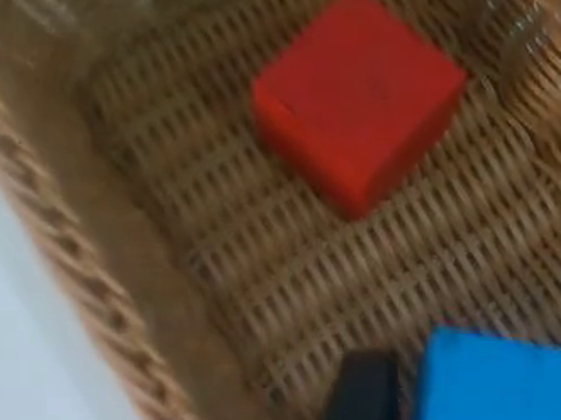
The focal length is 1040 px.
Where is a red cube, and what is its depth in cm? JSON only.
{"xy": [361, 95], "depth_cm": 32.8}
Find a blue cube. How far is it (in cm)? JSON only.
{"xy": [507, 408], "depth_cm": 29.6}
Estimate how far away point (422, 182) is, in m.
0.374
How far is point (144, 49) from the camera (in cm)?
38.4
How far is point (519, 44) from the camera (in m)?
0.369
